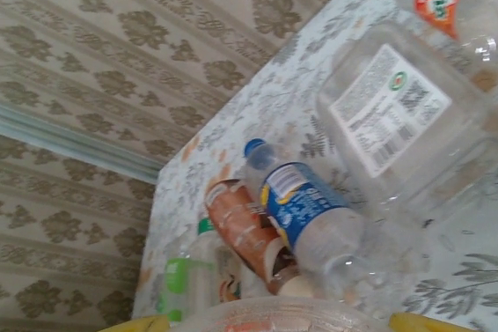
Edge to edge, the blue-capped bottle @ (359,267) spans 5.5 cm.
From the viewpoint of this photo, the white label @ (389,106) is 21.9 cm away.
